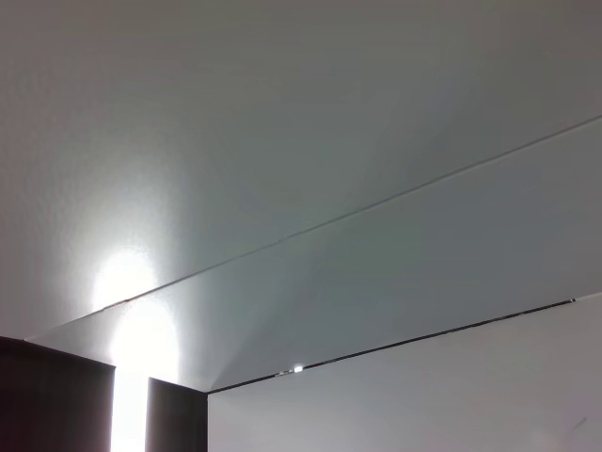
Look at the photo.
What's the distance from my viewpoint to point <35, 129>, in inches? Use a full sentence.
The estimated depth of point <35, 129> from the camera is 18.3 inches.

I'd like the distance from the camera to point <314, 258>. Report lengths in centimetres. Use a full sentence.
Along the camera's viewing axis, point <314, 258> is 68.6 centimetres out.

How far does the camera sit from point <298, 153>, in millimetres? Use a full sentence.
From where the picture was taken, point <298, 153> is about 512 millimetres away.

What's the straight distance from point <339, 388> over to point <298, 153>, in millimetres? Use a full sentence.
The real-world distance between point <339, 388> and point <298, 153> is approximately 601 millimetres.

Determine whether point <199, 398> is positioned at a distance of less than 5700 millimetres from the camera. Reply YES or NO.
YES

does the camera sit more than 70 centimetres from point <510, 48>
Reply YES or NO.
NO

